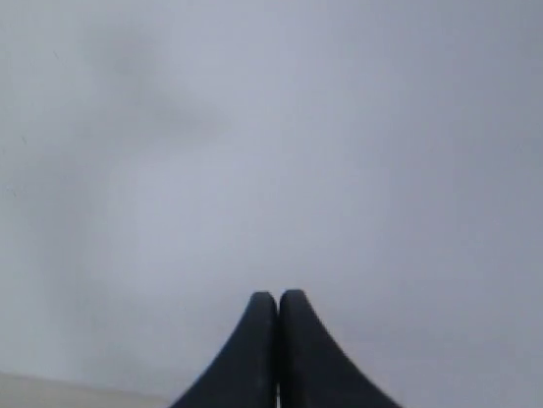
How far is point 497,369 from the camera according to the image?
56.9cm

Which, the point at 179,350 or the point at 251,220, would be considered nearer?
the point at 251,220

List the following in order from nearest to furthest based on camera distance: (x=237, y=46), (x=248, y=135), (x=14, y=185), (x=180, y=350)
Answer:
(x=237, y=46) < (x=248, y=135) < (x=14, y=185) < (x=180, y=350)

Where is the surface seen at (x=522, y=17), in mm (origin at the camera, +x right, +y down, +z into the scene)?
(223, -166, 428)

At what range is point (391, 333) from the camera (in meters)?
0.58

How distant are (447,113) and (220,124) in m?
0.23

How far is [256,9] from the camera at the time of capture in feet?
1.51

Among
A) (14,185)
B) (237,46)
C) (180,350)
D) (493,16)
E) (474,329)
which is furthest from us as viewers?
(180,350)

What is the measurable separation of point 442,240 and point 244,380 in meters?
0.48

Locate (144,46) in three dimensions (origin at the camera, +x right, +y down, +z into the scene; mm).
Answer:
(-129, -161, 497)

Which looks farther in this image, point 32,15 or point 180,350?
point 180,350

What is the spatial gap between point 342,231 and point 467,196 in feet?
0.45

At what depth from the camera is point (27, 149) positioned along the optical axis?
1.880 ft

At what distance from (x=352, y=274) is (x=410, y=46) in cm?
25.5

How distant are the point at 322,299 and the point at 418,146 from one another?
0.697 feet

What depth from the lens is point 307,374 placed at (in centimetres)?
8.0

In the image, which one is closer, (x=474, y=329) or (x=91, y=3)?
(x=91, y=3)

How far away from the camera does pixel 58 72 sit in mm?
526

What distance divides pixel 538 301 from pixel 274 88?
1.194 ft

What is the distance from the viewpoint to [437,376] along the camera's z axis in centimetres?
58.8

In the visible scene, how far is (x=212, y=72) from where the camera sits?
496 millimetres

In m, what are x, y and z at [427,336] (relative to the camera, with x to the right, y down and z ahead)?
(0.183, 0.155, 0.569)

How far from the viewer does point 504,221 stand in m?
0.50
